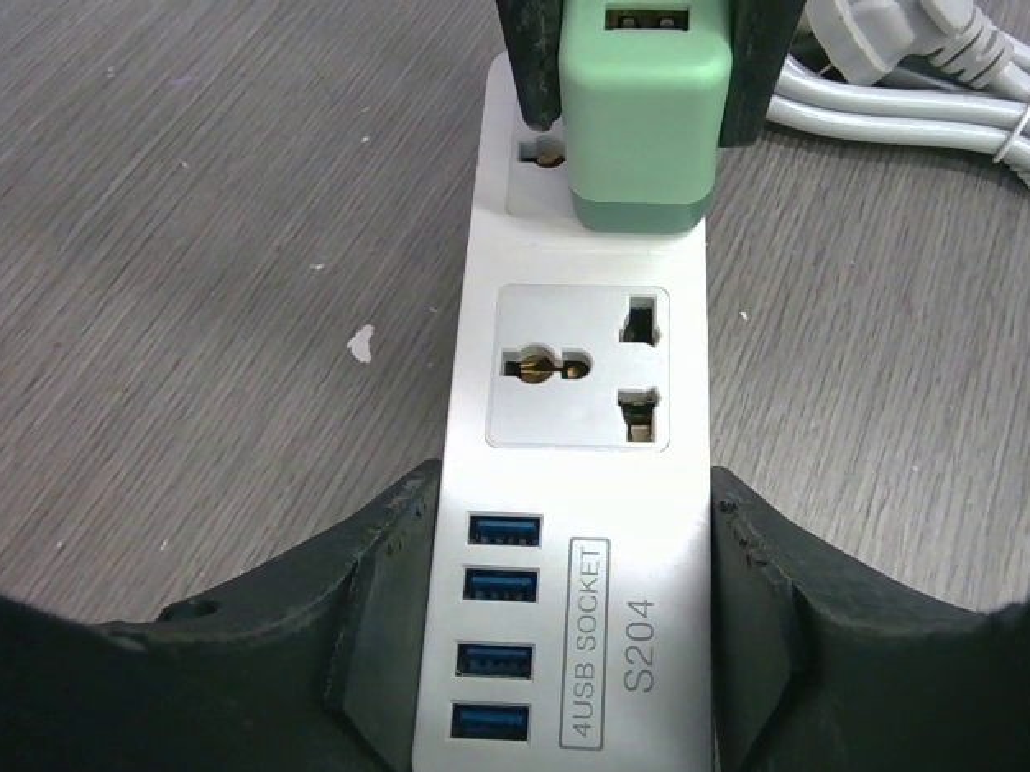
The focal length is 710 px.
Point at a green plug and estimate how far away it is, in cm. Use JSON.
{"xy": [646, 50], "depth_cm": 10.2}
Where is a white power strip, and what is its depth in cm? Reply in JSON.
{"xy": [564, 690], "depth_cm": 11.6}
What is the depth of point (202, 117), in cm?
20.9
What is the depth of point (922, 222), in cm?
19.5
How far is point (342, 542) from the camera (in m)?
0.10
